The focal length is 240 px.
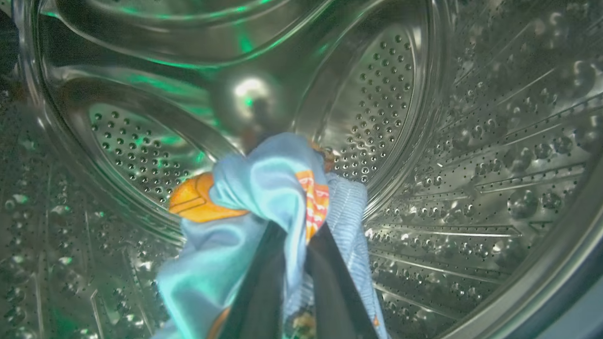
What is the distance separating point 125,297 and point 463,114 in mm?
466

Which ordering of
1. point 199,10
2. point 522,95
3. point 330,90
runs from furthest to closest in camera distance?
point 330,90 > point 199,10 > point 522,95

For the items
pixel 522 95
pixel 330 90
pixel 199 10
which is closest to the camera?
pixel 522 95

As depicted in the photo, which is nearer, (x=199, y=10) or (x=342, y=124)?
(x=199, y=10)

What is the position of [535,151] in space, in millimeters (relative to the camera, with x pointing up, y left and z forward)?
(17, -217, 213)

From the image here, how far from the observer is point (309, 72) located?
32.1 centimetres

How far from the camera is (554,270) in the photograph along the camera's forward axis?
10.1cm

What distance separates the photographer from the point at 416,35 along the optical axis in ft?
1.069

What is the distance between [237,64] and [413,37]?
0.240 meters

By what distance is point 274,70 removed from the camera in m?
0.311

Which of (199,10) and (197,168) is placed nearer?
(199,10)

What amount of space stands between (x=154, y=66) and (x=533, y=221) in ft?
1.417

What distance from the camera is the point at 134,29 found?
0.275m

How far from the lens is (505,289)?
122 millimetres

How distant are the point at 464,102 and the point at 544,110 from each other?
8.8 centimetres

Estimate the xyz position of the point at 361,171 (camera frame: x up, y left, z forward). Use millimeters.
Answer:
(-4, -101, 410)

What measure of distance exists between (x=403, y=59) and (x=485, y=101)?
12.8cm

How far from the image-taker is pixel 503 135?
0.242 metres

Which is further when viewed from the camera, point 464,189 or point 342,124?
point 342,124

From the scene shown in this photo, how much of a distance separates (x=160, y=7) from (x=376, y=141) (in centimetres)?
33.6

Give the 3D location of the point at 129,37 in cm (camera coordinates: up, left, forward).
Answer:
(15.5, 20.1, 27.8)

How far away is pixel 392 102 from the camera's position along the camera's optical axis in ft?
1.203

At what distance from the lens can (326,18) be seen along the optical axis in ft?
0.971
